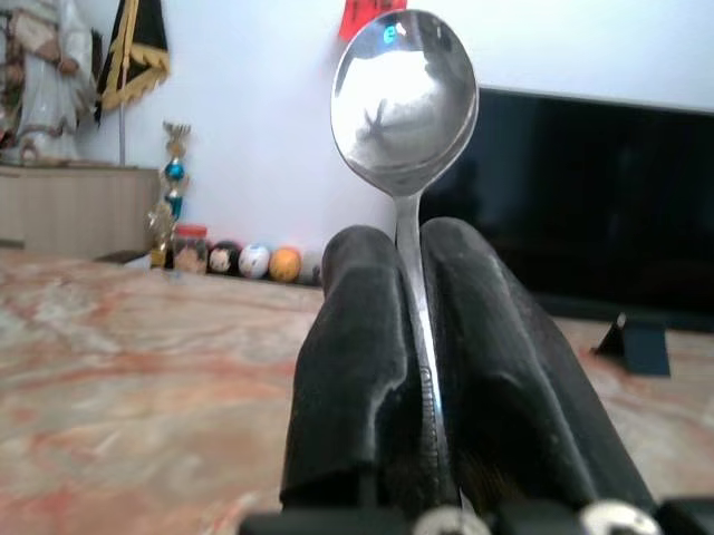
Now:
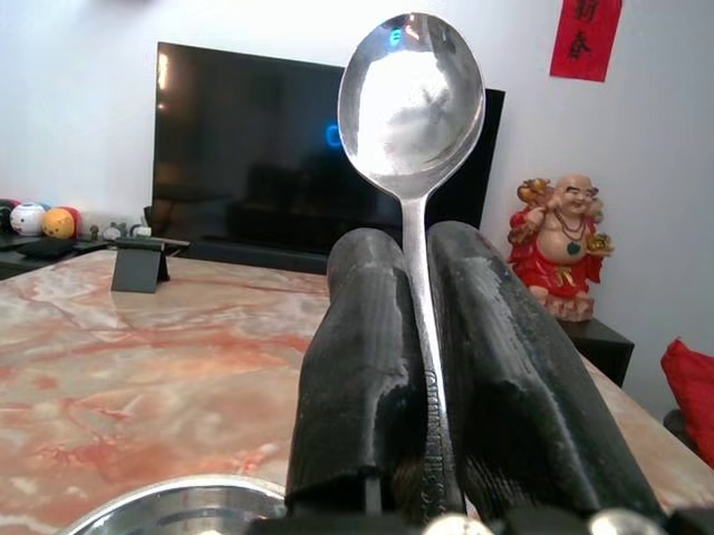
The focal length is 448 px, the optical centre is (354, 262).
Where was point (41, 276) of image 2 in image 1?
[47, 293]
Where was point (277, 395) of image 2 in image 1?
[268, 431]
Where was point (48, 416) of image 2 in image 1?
[14, 455]
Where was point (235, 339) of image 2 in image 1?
[233, 366]
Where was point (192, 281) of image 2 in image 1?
[199, 299]
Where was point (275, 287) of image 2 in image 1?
[282, 305]
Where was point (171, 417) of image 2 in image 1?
[146, 458]
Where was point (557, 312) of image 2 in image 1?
hidden
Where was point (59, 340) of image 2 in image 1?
[48, 365]
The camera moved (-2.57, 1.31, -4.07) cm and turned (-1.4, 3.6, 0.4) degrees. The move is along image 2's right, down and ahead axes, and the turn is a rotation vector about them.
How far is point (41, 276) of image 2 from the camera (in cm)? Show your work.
In image 1: (47, 293)
Lens distortion: small
Corrected for the turn = (47, 293) rotated by (1.4, -3.6, -0.4) degrees = (4, 286)
Shift in x = 4 - 41 = -37 px
Pixels from centre = 4 - 354 = -350 px
Depth = (focal length * move right - pixels from centre * move ahead) / shift = (448 * (-2.57) - (-350) * (-4.07)) / (-37) = (-1151.36 - 1424.5) / (-37) = -2575.86 / (-37) = 69.6 cm
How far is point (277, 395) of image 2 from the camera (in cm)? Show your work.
In image 1: (268, 431)
Lens distortion: small
Corrected for the turn = (268, 431) rotated by (1.4, -3.6, -0.4) degrees = (240, 422)
Shift in x = 240 - 277 = -37 px
Pixels from centre = 240 - 354 = -114 px
Depth = (focal length * move right - pixels from centre * move ahead) / shift = (448 * (-2.57) - (-114) * (-4.07)) / (-37) = (-1151.36 - 463.98) / (-37) = -1615.34 / (-37) = 43.7 cm
